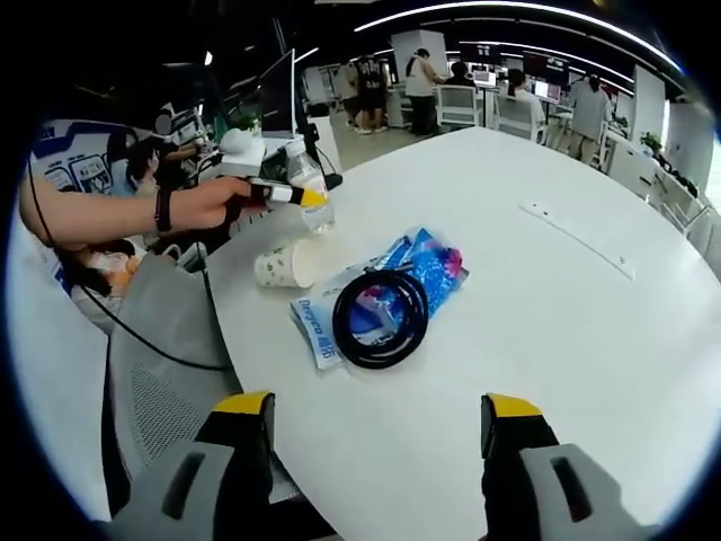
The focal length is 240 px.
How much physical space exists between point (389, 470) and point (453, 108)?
3.053 m

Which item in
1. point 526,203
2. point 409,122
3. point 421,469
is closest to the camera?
point 421,469

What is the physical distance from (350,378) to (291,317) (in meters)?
0.128

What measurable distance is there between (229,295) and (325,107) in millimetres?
5384

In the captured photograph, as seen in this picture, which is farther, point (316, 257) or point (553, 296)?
point (316, 257)

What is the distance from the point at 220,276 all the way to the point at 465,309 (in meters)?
0.457

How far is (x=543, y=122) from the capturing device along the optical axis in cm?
161.9

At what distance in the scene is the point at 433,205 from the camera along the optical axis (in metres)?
0.441

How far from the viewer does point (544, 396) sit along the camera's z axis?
0.617ft

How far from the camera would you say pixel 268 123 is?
0.563 metres

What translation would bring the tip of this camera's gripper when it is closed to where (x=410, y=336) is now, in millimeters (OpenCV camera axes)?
(30, 0, 116)

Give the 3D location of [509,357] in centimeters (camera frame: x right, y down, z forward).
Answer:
(15.7, 8.5, 22.9)

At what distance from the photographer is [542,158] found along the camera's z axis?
0.567 m

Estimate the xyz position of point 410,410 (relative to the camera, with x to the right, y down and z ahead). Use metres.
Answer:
(0.040, 0.130, 0.216)

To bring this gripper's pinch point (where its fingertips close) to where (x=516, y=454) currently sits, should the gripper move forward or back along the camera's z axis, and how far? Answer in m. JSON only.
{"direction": "back", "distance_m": 0.077}

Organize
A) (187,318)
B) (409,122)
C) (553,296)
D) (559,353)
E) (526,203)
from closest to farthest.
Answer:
(559,353) < (553,296) < (187,318) < (526,203) < (409,122)

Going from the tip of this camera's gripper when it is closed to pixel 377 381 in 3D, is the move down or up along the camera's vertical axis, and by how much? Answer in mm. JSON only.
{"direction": "down", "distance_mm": 52}

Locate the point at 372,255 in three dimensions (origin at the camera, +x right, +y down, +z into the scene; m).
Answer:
(0.001, -0.044, 0.375)

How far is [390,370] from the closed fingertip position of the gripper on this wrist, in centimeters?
13.0

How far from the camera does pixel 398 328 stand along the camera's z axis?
0.847ft

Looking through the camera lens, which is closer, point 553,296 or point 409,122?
point 553,296

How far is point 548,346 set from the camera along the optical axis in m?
0.223

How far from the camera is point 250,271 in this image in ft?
1.350

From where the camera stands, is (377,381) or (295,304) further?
(295,304)

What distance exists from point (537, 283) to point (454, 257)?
0.457ft

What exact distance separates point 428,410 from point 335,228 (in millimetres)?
352

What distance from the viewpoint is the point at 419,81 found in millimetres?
2196
